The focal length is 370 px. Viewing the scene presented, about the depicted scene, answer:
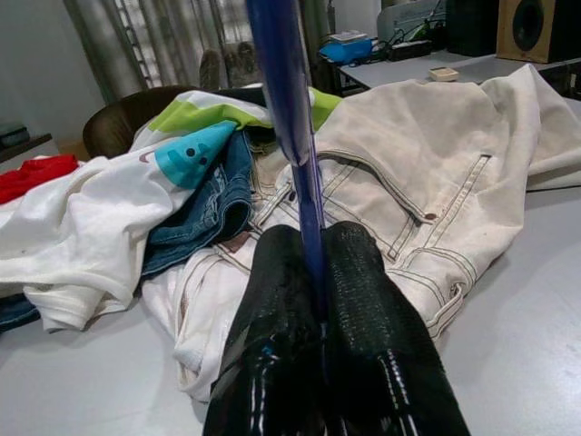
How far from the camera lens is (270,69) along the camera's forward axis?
6.1 centimetres

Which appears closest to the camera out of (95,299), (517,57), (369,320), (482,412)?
(369,320)

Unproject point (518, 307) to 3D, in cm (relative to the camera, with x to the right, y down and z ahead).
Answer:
(13.9, 6.0, 23.1)

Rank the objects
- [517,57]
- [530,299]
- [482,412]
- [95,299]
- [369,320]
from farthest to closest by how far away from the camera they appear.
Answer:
[517,57]
[95,299]
[530,299]
[482,412]
[369,320]

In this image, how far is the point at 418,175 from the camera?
1.042ft

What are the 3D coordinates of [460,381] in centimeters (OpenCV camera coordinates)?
(8.8, 9.0, 19.7)

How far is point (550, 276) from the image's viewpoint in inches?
9.80

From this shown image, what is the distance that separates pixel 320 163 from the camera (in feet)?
1.008

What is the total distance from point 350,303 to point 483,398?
16.8 cm

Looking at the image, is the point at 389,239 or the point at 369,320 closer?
the point at 369,320

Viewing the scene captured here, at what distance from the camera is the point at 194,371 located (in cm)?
22.5

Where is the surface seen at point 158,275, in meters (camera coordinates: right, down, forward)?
(-0.124, 0.058, 0.333)

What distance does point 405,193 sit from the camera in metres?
0.301

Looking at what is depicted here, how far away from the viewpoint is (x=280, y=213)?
1.012ft

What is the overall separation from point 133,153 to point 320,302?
1.089ft

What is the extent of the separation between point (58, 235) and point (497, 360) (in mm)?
359

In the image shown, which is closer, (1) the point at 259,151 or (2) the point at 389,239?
(2) the point at 389,239

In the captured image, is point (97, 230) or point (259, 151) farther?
point (259, 151)

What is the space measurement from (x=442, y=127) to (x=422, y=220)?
0.361 feet

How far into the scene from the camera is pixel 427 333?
0.206ft

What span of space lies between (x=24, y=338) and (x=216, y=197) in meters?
0.197

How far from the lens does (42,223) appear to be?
1.115 feet

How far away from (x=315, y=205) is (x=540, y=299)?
221 millimetres
